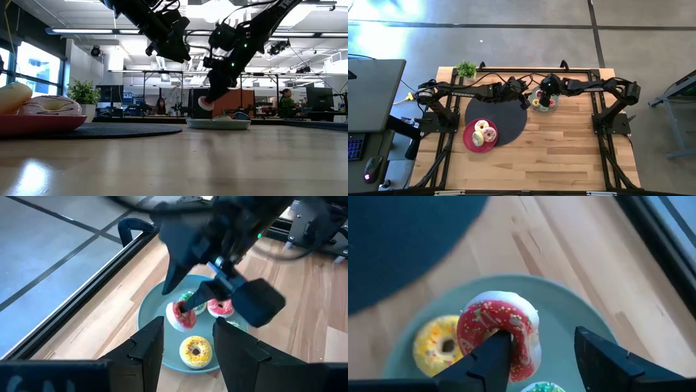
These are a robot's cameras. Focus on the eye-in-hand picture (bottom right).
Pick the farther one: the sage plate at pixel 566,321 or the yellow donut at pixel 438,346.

The sage plate

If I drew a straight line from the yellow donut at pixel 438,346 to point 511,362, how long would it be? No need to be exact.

0.08 meters

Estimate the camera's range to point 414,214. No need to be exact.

0.21 meters

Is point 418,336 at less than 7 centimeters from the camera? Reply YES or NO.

NO

